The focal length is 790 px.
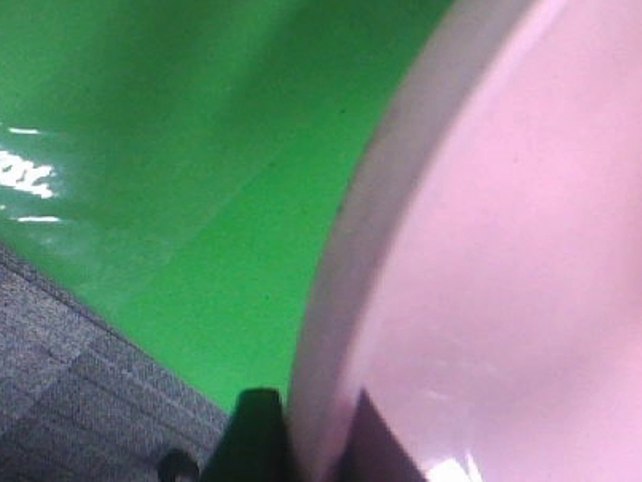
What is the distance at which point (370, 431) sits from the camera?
92 mm

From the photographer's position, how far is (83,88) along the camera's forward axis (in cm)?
17.6

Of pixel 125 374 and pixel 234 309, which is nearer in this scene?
pixel 234 309

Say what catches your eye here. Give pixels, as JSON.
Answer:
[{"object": "pink plate", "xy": [521, 315]}]

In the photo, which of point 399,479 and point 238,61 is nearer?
point 399,479

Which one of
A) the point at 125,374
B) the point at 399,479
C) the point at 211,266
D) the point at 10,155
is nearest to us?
the point at 399,479

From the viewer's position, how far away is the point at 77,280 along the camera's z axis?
0.204 metres

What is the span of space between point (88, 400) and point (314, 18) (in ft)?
3.252

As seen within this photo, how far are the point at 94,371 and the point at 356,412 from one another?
3.396 ft

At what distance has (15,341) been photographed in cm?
99.2

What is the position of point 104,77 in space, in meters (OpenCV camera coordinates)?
(-0.049, -0.037, 0.177)

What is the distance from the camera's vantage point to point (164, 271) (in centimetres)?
21.1

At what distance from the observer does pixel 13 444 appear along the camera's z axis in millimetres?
1076

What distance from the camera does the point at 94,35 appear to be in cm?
17.2

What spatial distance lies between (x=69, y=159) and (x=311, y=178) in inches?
2.54

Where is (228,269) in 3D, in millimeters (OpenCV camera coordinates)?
(-26, 8, 219)

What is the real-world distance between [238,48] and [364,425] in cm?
11.8

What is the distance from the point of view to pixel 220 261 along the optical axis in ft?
0.711
